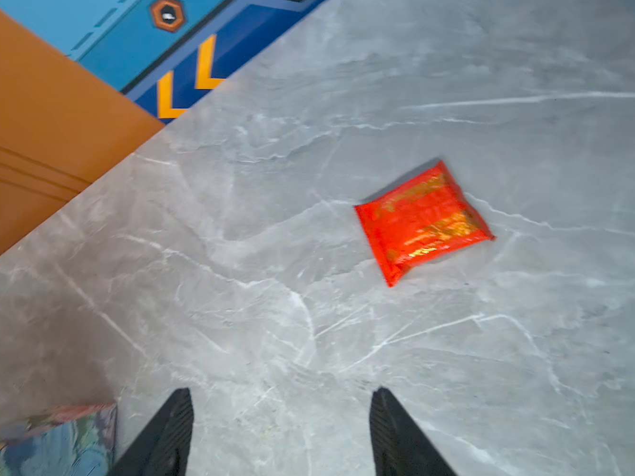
The distance between the camera and the point at <502, 204> comes out to 31 centimetres.
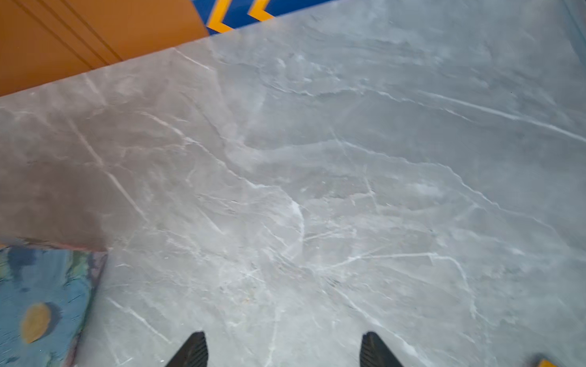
The distance between the camera and the point at <249, 47> comes out to 48 centimetres.
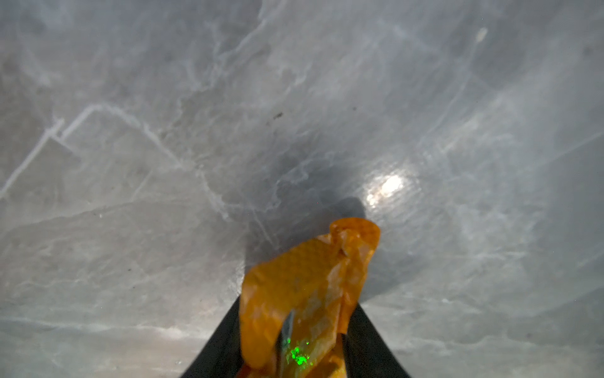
The distance between the camera and the point at <257, 198> comes out to 8 centimetres.
